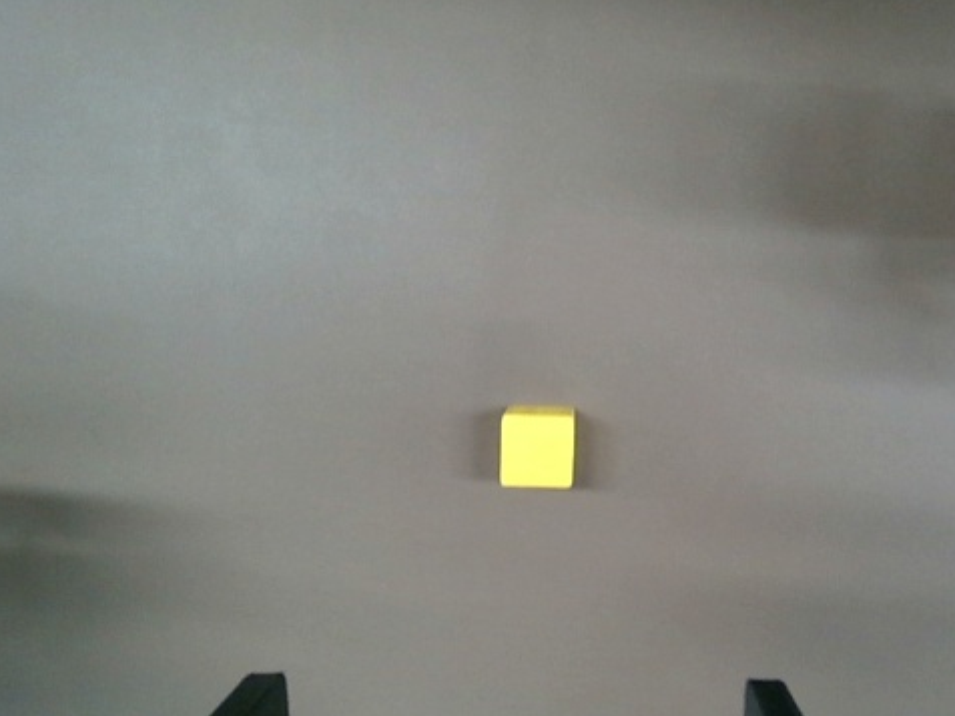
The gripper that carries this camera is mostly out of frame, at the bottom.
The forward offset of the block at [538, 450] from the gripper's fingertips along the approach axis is 14.4 in.
